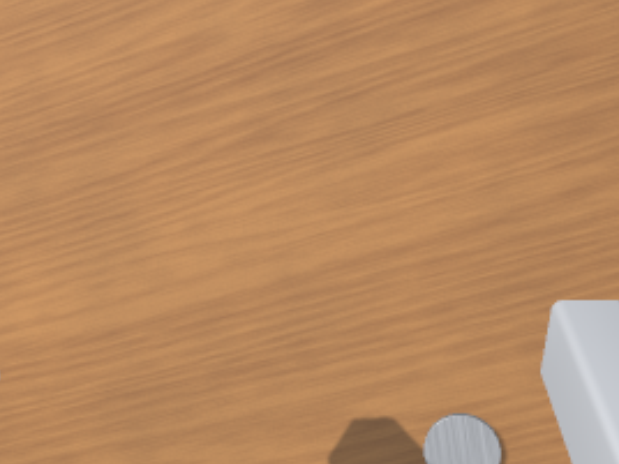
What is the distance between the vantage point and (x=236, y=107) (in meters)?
0.215

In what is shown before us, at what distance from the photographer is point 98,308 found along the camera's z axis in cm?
23.1

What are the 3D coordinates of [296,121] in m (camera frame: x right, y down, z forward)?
(-0.003, -0.030, 0.212)

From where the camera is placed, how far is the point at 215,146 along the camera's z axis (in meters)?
0.217

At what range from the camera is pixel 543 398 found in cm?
20.7

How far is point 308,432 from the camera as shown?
222mm

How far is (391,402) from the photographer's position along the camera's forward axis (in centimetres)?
21.6

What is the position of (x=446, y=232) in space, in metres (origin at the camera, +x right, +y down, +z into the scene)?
(0.036, 0.000, 0.207)

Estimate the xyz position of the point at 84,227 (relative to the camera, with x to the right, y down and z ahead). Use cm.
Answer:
(-6.4, -0.1, 22.9)

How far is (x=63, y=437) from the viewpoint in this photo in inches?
9.38

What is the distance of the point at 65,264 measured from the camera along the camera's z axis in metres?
0.231

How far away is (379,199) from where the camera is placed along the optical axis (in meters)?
0.210
